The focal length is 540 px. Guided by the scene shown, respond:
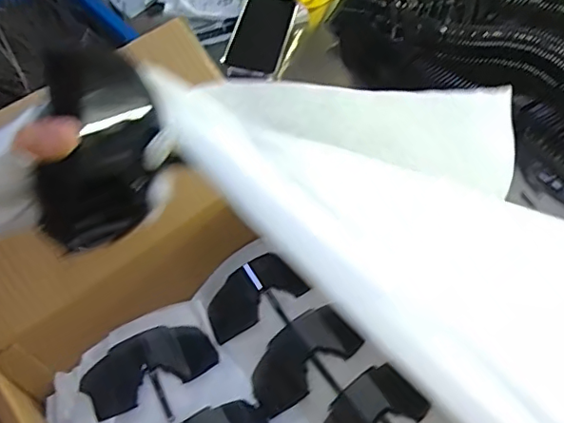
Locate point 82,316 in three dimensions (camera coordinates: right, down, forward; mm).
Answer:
(-177, 92, 504)

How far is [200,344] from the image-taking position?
564 mm

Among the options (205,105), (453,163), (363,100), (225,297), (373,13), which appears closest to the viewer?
(205,105)

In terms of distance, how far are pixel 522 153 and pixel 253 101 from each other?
0.334 m

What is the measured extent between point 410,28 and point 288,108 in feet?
1.023

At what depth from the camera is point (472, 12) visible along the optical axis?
68.5 centimetres

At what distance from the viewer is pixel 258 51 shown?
714 mm

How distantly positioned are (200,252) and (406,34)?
36.1 centimetres

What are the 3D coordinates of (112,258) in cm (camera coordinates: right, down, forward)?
(-14.8, 4.0, 49.2)

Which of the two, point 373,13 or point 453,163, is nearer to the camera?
point 453,163

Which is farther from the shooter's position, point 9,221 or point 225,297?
point 225,297

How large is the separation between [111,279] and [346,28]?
0.449 metres

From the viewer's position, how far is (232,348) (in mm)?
562

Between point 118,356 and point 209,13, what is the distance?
47.0cm

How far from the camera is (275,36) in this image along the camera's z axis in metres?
0.725

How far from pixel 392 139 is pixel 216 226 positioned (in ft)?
0.665

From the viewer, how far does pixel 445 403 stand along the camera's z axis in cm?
25.2

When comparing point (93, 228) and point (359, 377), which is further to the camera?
point (359, 377)

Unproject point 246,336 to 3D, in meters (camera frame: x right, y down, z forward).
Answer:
(-0.034, 0.124, 0.557)

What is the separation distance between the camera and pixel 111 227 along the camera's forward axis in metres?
0.372

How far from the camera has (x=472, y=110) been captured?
44.8 cm

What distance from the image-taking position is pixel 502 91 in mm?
483

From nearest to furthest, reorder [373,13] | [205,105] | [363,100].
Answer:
[205,105], [363,100], [373,13]
